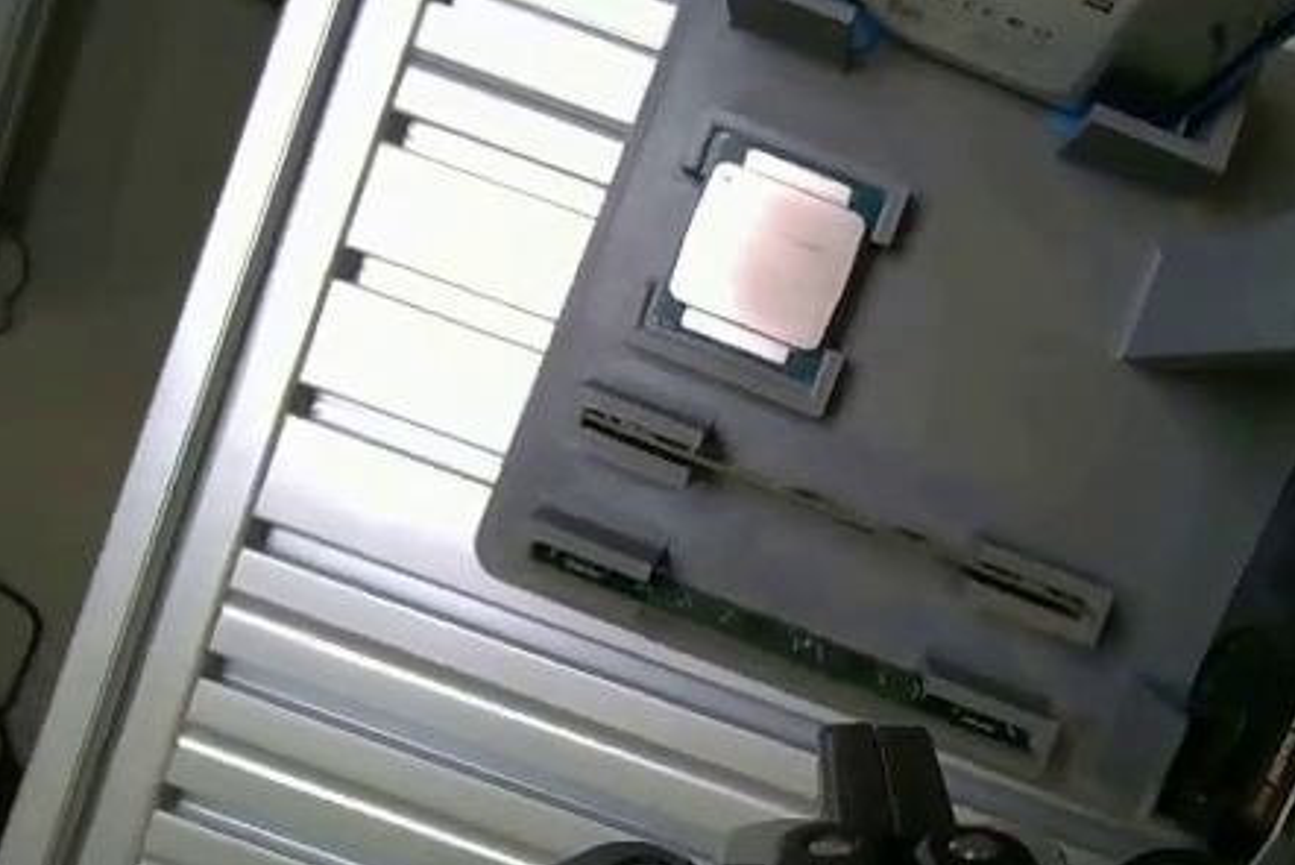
Estimate how far from the lens the square silver processor @ 769,250 is.
Answer:
Around 293 millimeters.
I'd like to know the width of the square silver processor @ 769,250.
Answer:
Around 42 millimeters.
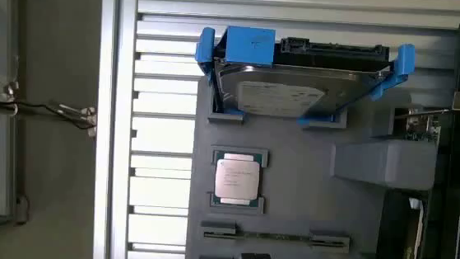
Estimate how far from the lens the square silver processor @ 236,184 is.
Answer:
Around 317 millimeters.
